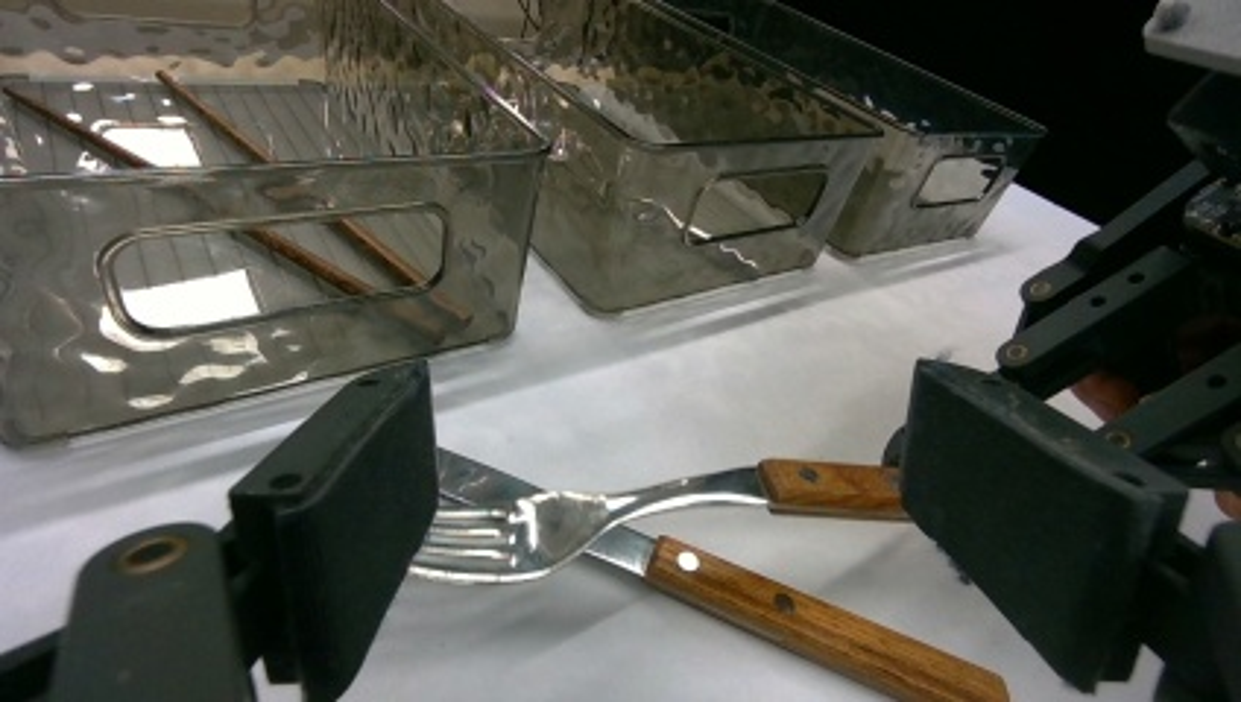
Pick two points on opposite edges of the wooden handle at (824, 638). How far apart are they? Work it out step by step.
Physical size ≈ 1.3 cm
Edges: (816, 658), (836, 610)
Apparent size = sqrt((836 - 816)^2 + (658 - 610)^2) = 52 px
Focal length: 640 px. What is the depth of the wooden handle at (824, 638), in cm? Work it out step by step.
Distance from the camera = focal length * physical size / apparent size = 640 * 1.3 / 52 = 16.0 cm
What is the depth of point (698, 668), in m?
0.158
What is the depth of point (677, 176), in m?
0.233
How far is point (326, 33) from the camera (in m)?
0.364
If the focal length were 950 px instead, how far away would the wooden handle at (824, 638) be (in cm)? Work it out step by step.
Distance from the camera = focal length * physical size / apparent size = 950 * 1.3 / 52 = 23.8 cm
